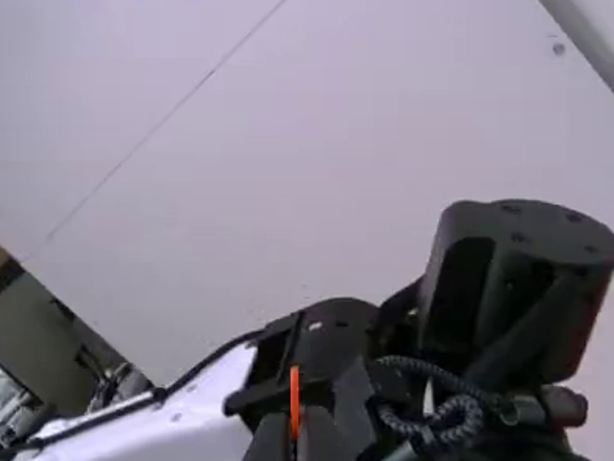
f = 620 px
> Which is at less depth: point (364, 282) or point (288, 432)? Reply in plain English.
It's point (288, 432).
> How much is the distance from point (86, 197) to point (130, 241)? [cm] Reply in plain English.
About 8.5 cm apart.
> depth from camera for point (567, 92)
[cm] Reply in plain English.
Point (567, 92) sits about 84.7 cm away.
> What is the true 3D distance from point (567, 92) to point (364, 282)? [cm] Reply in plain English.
About 38.5 cm.
